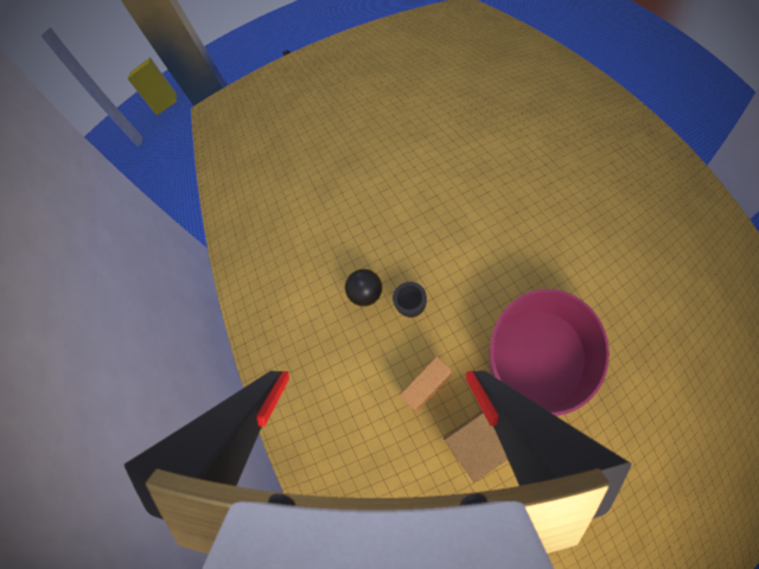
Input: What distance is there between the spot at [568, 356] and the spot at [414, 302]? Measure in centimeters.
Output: 18.6
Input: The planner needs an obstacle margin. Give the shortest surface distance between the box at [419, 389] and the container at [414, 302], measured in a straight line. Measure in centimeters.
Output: 5.5
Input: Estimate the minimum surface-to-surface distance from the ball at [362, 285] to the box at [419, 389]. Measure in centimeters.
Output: 9.3
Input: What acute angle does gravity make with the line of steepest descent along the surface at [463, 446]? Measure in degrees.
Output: 90
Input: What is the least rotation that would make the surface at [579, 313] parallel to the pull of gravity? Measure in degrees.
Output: 6
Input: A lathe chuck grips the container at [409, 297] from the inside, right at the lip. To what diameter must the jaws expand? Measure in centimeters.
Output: 2.8
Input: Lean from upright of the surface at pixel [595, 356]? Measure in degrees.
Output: 7
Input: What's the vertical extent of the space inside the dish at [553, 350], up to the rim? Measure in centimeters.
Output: 4.6
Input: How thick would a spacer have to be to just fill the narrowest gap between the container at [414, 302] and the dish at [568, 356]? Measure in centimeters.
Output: 7.9
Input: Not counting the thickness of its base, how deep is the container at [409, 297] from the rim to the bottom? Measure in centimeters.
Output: 1.7
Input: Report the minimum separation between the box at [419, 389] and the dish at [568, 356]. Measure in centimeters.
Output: 3.7
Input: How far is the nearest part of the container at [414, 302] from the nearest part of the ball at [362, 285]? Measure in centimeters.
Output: 1.4
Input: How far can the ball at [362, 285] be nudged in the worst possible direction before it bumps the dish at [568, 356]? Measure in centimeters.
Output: 12.9
